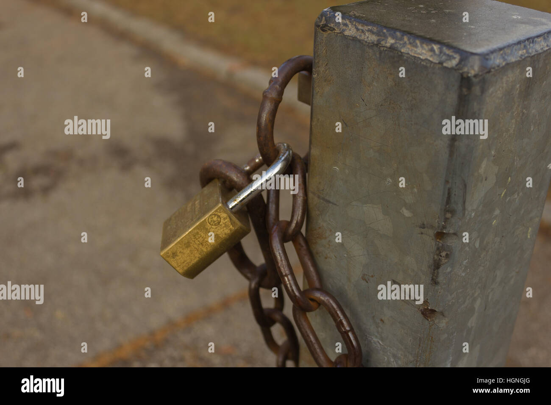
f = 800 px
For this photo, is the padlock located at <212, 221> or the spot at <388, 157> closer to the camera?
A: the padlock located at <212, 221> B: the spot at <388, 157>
B
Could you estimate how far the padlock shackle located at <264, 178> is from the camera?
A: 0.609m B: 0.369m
B
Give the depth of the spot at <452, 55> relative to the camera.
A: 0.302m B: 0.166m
A
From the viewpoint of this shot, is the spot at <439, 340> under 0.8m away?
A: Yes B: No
A
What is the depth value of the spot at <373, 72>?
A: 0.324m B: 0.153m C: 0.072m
A
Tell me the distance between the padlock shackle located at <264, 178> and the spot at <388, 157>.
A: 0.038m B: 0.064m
B
